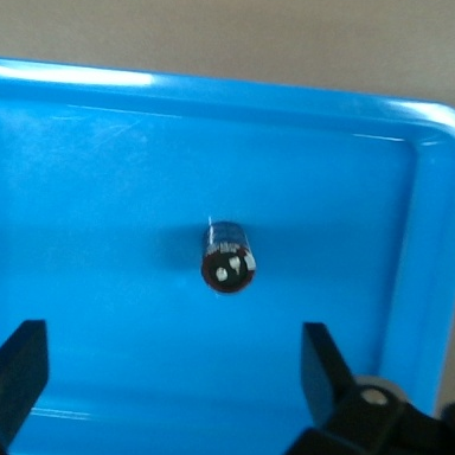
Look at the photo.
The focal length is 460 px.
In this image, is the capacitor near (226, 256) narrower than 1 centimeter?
No.
